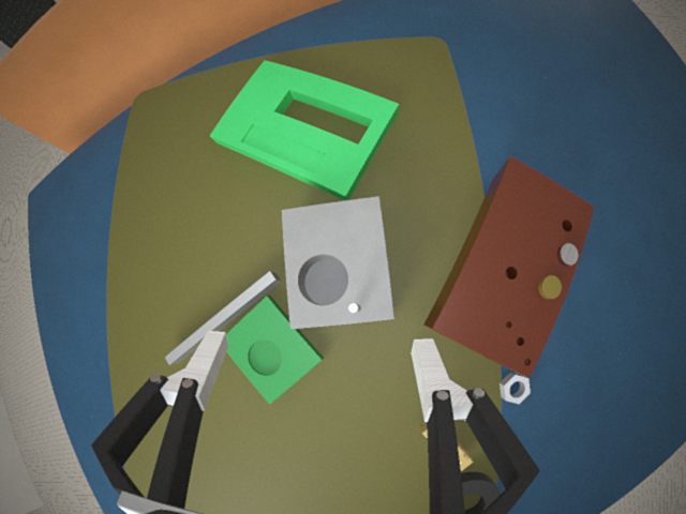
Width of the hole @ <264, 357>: 0.034 m
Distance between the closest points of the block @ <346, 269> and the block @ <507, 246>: 0.029 m
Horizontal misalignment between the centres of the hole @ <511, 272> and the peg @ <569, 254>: 0.054 m
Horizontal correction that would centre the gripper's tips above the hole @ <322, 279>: 0.045 m
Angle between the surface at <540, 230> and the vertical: 90°
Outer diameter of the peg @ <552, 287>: 0.018 m
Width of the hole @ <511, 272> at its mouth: 0.010 m
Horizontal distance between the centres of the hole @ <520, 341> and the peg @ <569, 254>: 0.081 m
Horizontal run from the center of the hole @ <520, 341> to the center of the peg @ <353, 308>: 0.133 m
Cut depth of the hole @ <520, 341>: 0.011 m
